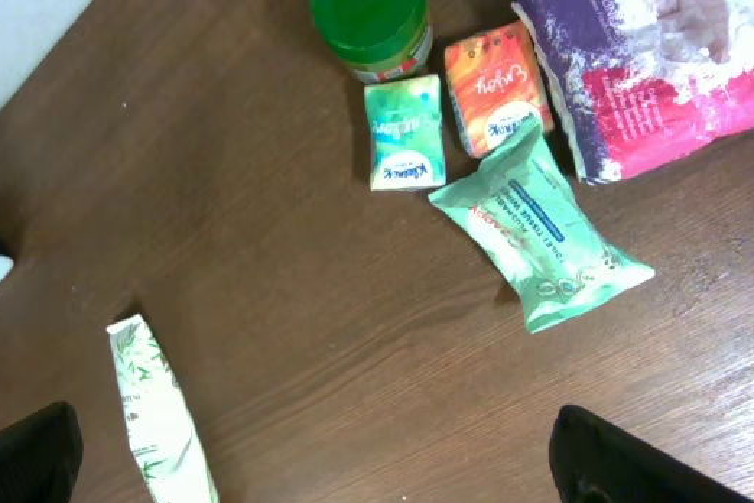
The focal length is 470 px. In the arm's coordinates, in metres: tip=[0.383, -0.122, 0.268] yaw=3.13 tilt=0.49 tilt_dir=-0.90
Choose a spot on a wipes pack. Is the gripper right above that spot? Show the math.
Wipes pack: pixel (539, 237)
Going straight down, the gripper lands at: (429, 287)
Gap right in the picture ≈ 0.070 m
Gap up in the picture ≈ 0.039 m
Picture right, in the arm's axes = (cos(yaw), sin(yaw)) = (cos(3.13), sin(3.13)) = (-1.000, 0.012)
Picture up, in the arm's axes = (-sin(yaw), cos(yaw)) = (-0.012, -1.000)
Move = gap right * picture right + gap up * picture up = 0.070 * (-1.000, 0.012) + 0.039 * (-0.012, -1.000) = (-0.070, -0.038) m
New position = tip + move = (0.383, -0.122) + (-0.070, -0.038) = (0.313, -0.160) m
Length of the move = sqrt((-0.070)^2 + (-0.038)^2) = 0.080 m
Lined up (within 0.02 m)? 0.080 >= 0.02, so no
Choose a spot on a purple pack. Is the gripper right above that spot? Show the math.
Purple pack: pixel (662, 72)
Going straight down, the gripper lands at: (429, 287)
Gap right in the picture ≈ 0.124 m
Gap up in the picture ≈ 0.126 m
Picture right, in the arm's axes = (cos(yaw), sin(yaw)) = (cos(3.13), sin(3.13)) = (-1.000, 0.012)
Picture up, in the arm's axes = (-sin(yaw), cos(yaw)) = (-0.012, -1.000)
Move = gap right * picture right + gap up * picture up = 0.124 * (-1.000, 0.012) + 0.126 * (-0.012, -1.000) = (-0.126, -0.125) m
New position = tip + move = (0.383, -0.122) + (-0.126, -0.125) = (0.257, -0.247) m
Length of the move = sqrt((-0.126)^2 + (-0.125)^2) = 0.177 m
Lined up (within 0.02 m)? 0.177 >= 0.02, so no
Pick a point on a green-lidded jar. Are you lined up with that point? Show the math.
Green-lidded jar: pixel (369, 29)
Going straight down, the gripper lands at: (429, 287)
Gap right in the picture ≈ -0.030 m
Gap up in the picture ≈ 0.159 m
Picture right, in the arm's axes = (cos(yaw), sin(yaw)) = (cos(3.13), sin(3.13)) = (-1.000, 0.012)
Picture up, in the arm's axes = (-sin(yaw), cos(yaw)) = (-0.012, -1.000)
Move = gap right * picture right + gap up * picture up = -0.030 * (-1.000, 0.012) + 0.159 * (-0.012, -1.000) = (0.028, -0.159) m
New position = tip + move = (0.383, -0.122) + (0.028, -0.159) = (0.411, -0.281) m
Length of the move = sqrt(0.028^2 + (-0.159)^2) = 0.161 m
Lined up (within 0.02 m)? 0.161 >= 0.02, so no
